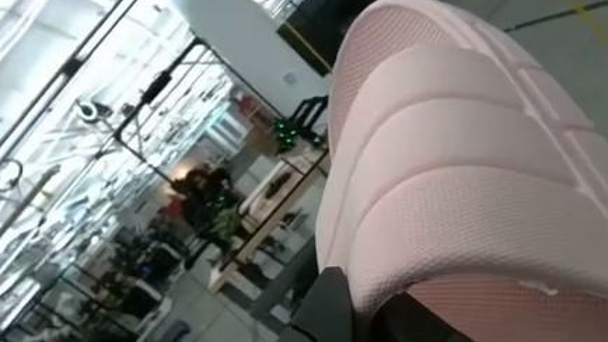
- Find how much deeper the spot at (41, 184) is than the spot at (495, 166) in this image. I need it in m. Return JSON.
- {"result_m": 4.64}
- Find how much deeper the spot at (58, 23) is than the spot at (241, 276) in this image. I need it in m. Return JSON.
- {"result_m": 1.35}
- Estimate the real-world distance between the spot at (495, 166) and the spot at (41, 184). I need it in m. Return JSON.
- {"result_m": 5.39}
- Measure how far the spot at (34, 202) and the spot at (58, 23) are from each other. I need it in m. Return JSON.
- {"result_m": 1.83}
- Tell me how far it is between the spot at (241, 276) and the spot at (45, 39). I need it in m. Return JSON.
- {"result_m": 2.97}
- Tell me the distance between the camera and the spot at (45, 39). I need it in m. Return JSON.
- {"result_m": 4.19}
